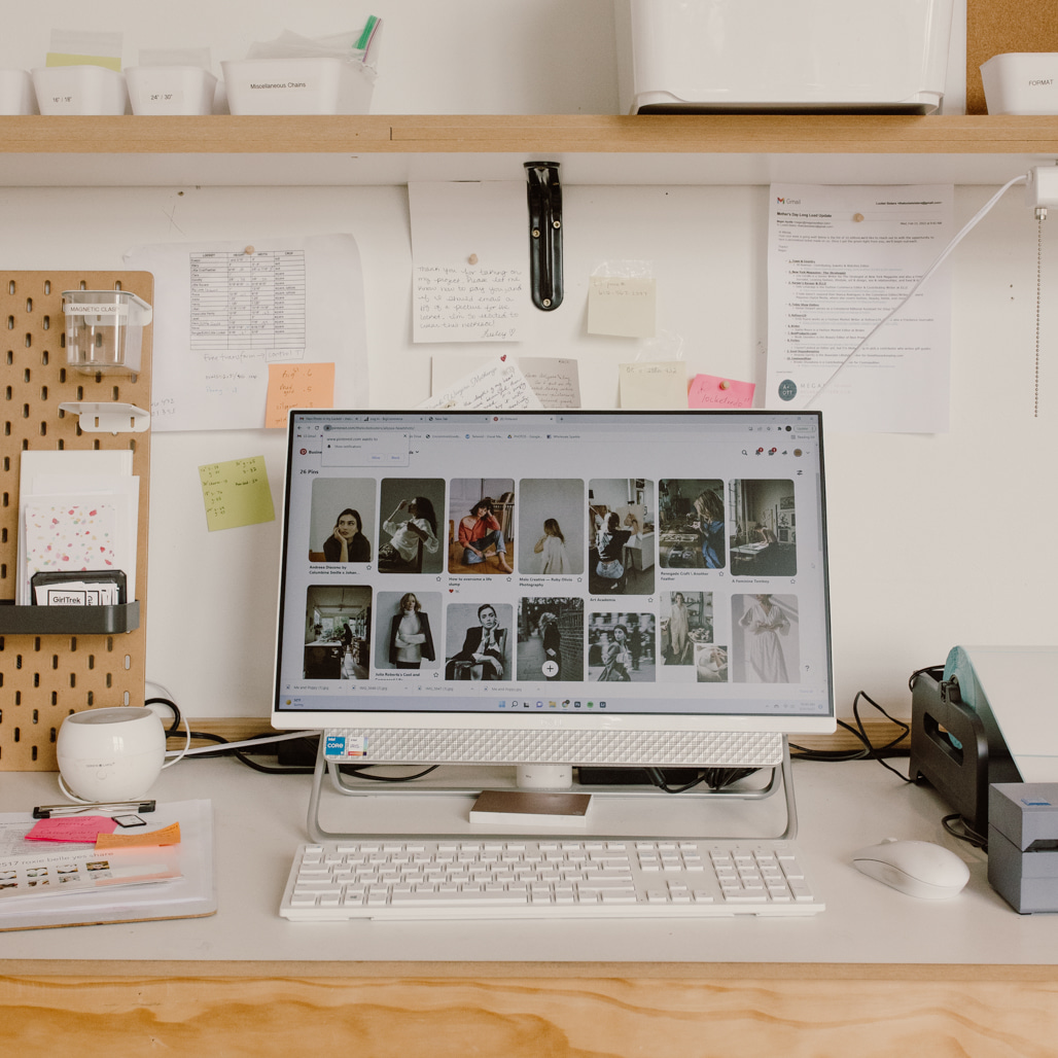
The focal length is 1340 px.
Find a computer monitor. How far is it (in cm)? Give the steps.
Pixel: (556, 588)
Edge pixels: (280, 588), (826, 588)
Size in pixels = 826 − 280 = 546 px
True size ≈ 53.0 cm
Depth = focal length × true size / size in pixels = 1340 × 53.0 / 546 = 130.1 cm
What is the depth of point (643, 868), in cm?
116.8
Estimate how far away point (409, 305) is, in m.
1.497
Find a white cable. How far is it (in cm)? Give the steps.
Pixel: (920, 280)
Edge pixels: (804, 406), (1018, 177)
Size in pixels = √((1018 − 804)² + (406 − 177)²) = 313 px
True size ≈ 32.6 cm
Depth = focal length × true size / size in pixels = 1340 × 32.6 / 313 = 139.6 cm
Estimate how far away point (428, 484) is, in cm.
132.1
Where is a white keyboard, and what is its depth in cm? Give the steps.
Pixel: (545, 878)
Edge pixels: (288, 882), (804, 878)
Size in pixels = √((804 − 288)² + (882 − 878)²) = 516 px
True size ≈ 43.9 cm
Depth = focal length × true size / size in pixels = 1340 × 43.9 / 516 = 114.0 cm
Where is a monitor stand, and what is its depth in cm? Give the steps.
Pixel: (696, 795)
Edge pixels: (311, 795), (794, 795)
Size in pixels = 794 − 311 = 483 px
True size ≈ 48.5 cm
Depth = focal length × true size / size in pixels = 1340 × 48.5 / 483 = 134.6 cm
